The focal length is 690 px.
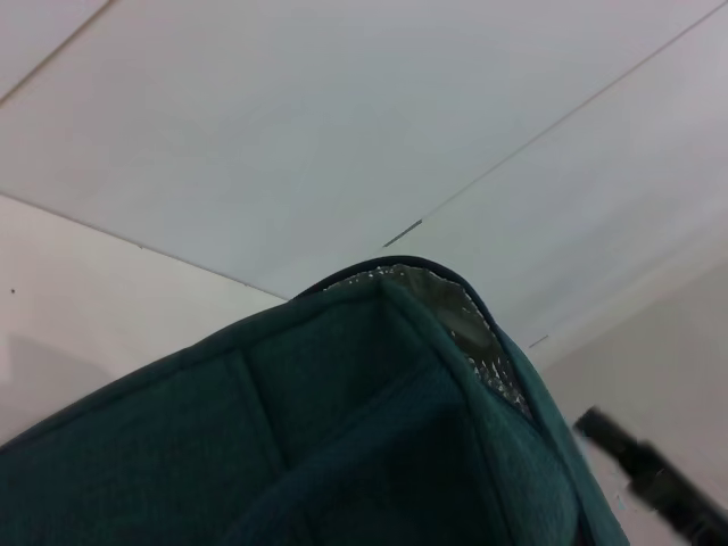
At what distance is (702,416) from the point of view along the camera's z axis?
1.420 metres

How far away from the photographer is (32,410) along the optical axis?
314mm

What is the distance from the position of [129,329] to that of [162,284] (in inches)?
2.79

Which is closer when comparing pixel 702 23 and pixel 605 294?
pixel 702 23

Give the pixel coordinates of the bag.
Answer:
(341, 432)

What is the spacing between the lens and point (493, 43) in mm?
459

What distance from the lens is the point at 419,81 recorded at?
45.8cm

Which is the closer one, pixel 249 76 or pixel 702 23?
pixel 249 76

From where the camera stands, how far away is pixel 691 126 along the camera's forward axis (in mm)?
720

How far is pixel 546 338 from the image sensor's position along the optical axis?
1.266 metres

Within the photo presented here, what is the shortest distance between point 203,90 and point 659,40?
370 millimetres

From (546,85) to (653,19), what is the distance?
89 mm

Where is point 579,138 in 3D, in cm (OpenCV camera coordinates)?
(20.1, -12.5, 63.0)

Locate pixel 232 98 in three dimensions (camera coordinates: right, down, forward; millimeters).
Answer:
(-71, -102, 398)

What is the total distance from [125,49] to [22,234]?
0.122m

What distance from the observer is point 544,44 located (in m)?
0.484

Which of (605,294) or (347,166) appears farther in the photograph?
(605,294)

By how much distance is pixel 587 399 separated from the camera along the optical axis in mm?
1483
